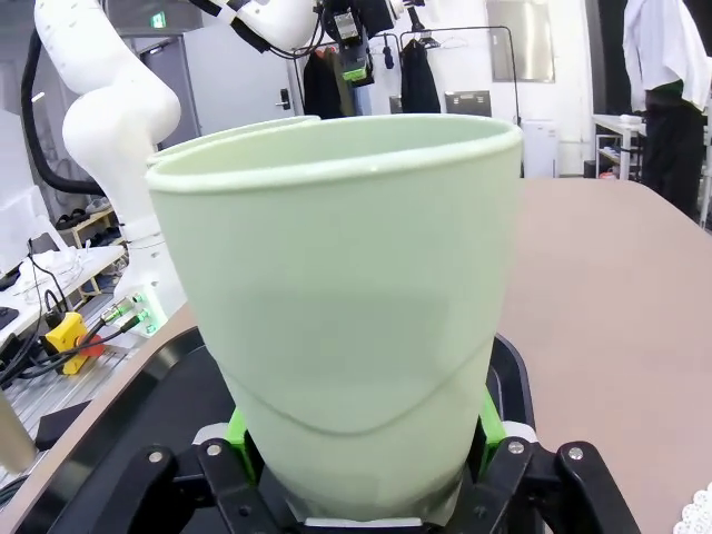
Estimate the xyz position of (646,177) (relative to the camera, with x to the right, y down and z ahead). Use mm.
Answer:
(1463, -517, 1662)

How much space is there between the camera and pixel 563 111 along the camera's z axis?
3.16m

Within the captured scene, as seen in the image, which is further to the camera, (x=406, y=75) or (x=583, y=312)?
(x=406, y=75)

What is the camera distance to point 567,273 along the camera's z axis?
0.33 meters

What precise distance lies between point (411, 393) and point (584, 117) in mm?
3988

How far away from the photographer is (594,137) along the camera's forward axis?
3.08 m

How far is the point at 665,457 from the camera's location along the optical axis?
152 mm

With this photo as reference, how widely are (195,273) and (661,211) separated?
1.868 feet

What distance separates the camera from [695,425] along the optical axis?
16.1 cm

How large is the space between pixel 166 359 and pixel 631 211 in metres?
0.55

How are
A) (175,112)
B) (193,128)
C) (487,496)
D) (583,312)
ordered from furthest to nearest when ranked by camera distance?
1. (193,128)
2. (175,112)
3. (583,312)
4. (487,496)

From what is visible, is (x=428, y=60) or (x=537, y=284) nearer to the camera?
(x=537, y=284)

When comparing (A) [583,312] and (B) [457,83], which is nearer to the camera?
(A) [583,312]

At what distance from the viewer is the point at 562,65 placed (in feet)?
9.82

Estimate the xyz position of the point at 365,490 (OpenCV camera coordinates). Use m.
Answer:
(0.001, 0.054, 0.093)

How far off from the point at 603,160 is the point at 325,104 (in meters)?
2.40

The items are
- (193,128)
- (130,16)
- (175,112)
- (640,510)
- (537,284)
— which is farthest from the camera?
(193,128)

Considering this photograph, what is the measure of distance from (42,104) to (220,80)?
1.85 metres

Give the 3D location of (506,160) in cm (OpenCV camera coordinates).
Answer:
(2.5, -2.0, 6.4)

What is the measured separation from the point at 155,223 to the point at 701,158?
2100 mm

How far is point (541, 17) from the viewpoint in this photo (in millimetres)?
2842

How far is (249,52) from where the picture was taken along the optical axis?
345.4 cm

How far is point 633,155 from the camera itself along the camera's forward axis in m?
2.10
